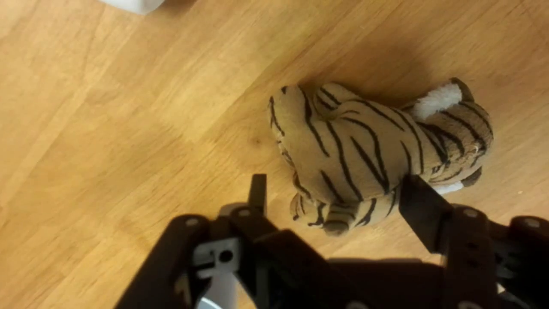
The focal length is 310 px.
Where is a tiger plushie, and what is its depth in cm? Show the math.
Location: (355, 143)
Edge pixels: (290, 165), (489, 120)
Apparent size = sqrt((489 - 290)^2 + (165 - 120)^2) = 204 px
True size ≈ 11.1 cm
Depth = focal length * true size / apparent size = 310 * 11.1 / 204 = 16.9 cm
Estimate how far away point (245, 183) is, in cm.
24.9
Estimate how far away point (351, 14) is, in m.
0.196
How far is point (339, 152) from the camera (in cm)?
16.0
